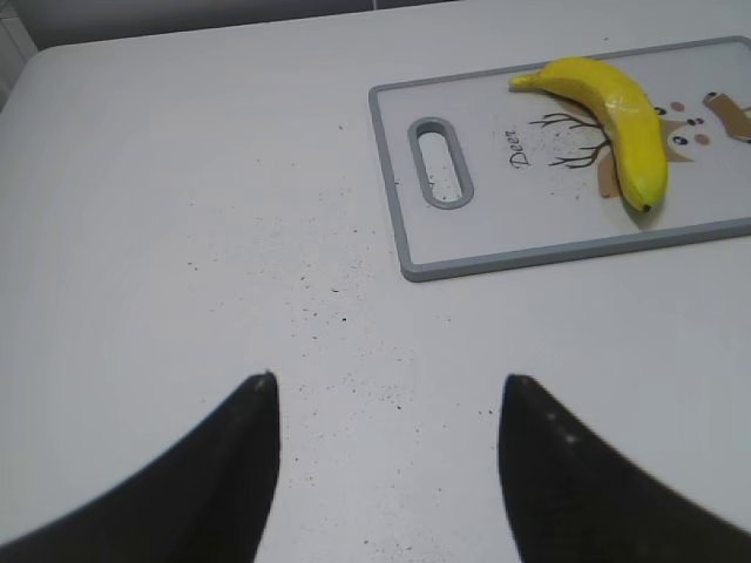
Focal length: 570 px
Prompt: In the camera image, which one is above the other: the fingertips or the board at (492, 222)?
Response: In the camera image, the board at (492, 222) is above the fingertips.

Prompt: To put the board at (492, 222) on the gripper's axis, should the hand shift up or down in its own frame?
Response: Shift down.

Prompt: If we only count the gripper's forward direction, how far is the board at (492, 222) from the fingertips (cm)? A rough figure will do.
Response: 31 centimeters along the approach axis.

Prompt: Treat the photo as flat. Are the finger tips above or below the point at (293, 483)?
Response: The finger tips appear above the point at (293, 483) in the photo.

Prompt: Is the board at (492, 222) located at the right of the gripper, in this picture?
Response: Yes.

